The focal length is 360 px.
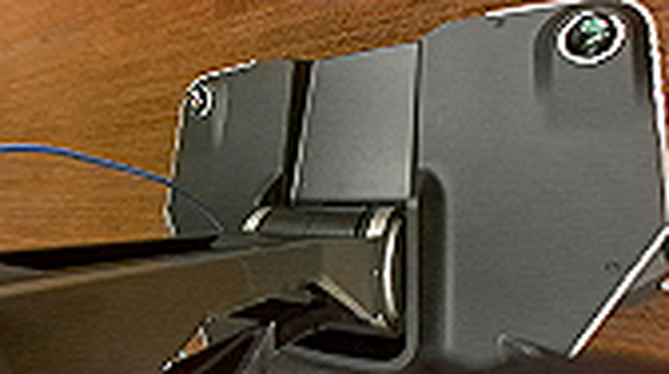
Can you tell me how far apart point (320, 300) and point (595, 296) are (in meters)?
0.26

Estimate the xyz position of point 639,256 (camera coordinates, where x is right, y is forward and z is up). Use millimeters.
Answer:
(283, 335, -65)

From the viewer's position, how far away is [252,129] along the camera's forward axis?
1.819 feet

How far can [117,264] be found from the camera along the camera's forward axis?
14.8 centimetres

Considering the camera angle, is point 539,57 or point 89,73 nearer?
point 539,57

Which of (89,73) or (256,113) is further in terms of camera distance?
(89,73)

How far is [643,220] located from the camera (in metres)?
0.34

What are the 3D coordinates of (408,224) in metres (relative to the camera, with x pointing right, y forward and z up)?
(0.076, 0.374, -0.040)

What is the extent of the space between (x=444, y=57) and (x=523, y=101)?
0.11 metres

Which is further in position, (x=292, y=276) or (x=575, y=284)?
(x=575, y=284)

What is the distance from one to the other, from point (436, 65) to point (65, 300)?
434 mm

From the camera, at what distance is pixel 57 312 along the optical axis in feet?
0.39

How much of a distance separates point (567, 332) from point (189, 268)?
360mm

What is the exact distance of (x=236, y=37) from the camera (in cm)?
86.1

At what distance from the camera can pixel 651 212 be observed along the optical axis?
33.8 centimetres

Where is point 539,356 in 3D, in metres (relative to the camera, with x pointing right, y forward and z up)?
(0.055, 0.097, -0.046)

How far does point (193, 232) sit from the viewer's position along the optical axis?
0.57 meters

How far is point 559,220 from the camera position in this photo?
37.0 cm

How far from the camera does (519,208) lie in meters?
0.39

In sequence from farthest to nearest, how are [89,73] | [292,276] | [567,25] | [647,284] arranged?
[89,73]
[567,25]
[647,284]
[292,276]

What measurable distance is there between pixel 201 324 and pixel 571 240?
0.36 meters

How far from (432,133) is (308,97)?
217mm

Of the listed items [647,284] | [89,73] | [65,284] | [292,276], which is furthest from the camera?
[89,73]
